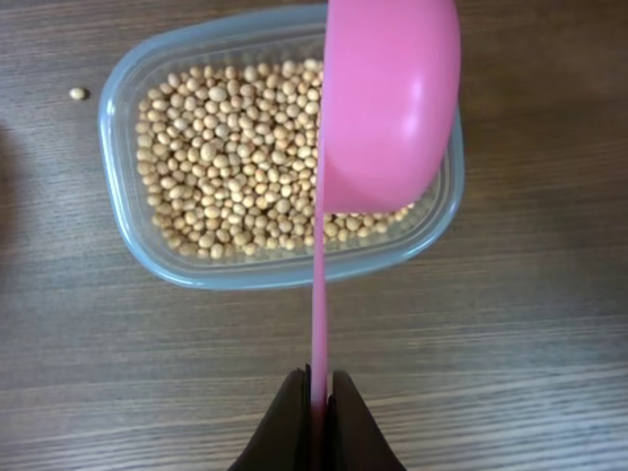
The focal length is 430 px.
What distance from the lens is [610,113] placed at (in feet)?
0.839

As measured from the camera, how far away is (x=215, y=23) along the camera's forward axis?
0.186 meters

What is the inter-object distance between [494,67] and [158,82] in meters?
0.191

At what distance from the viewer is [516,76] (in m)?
0.254

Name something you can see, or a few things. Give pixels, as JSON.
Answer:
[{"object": "pink scoop", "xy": [389, 96]}]

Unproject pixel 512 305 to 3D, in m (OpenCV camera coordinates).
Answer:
(0.127, 0.045, 0.270)

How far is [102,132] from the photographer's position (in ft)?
0.616

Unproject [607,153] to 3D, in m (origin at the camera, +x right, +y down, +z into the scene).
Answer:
(0.181, -0.051, 0.258)

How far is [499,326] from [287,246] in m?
0.153

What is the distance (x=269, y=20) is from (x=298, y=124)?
0.183 ft

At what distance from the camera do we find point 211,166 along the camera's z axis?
0.217 meters

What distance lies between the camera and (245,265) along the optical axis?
0.674 ft

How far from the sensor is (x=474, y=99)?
0.255 m

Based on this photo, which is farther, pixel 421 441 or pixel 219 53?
pixel 421 441

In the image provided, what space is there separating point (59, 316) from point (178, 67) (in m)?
0.181

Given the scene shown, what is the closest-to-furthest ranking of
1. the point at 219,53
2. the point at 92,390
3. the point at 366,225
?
the point at 219,53, the point at 366,225, the point at 92,390

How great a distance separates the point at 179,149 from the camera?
211 millimetres

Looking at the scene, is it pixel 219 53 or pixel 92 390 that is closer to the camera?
pixel 219 53
